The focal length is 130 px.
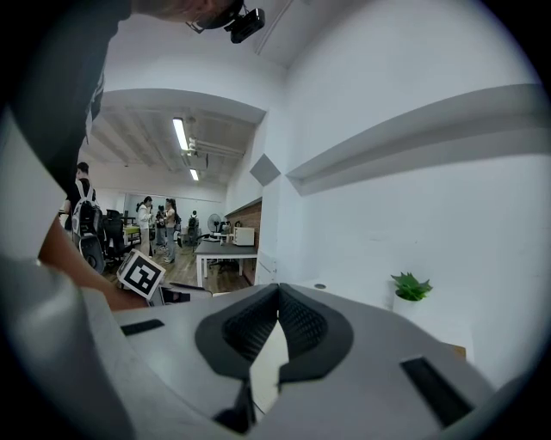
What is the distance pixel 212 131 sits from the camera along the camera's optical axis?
7.680ft

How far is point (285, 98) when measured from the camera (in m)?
1.050

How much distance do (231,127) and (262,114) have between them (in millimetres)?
1730

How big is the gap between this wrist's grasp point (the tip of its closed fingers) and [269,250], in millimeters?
957

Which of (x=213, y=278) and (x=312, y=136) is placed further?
(x=213, y=278)

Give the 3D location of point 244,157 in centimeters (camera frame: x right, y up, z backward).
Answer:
(-73.4, 139.2, -271.8)

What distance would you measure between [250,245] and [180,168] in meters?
4.592

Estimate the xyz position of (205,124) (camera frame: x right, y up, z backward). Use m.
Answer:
(-1.475, 1.949, -2.100)

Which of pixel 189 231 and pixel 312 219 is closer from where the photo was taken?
pixel 312 219

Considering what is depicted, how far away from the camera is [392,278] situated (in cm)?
40.7

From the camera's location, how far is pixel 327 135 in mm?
589

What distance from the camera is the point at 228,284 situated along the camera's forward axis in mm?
2060

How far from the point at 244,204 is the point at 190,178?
364.6 cm

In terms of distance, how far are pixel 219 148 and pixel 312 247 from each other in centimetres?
289.6

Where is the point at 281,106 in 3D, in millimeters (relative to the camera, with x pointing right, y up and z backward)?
(42, 1082, -1007)

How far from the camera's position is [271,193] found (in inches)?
43.39

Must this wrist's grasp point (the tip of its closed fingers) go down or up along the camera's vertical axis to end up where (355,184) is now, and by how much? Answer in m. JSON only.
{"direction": "up", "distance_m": 0.236}

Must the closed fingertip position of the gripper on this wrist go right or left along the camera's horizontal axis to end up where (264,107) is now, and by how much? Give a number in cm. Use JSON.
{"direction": "left", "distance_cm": 11.3}

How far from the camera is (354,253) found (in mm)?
589

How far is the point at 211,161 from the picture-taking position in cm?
351.1

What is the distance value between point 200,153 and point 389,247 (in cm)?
390.6

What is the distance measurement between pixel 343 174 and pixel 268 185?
710 mm

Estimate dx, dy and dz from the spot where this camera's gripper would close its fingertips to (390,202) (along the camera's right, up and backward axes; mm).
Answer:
(489, 126, -344)

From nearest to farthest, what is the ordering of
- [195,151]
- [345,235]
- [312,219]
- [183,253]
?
1. [345,235]
2. [312,219]
3. [195,151]
4. [183,253]

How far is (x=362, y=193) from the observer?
57.7 cm

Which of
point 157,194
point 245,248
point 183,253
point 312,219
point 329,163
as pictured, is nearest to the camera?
point 329,163

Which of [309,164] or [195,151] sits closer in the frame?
[309,164]
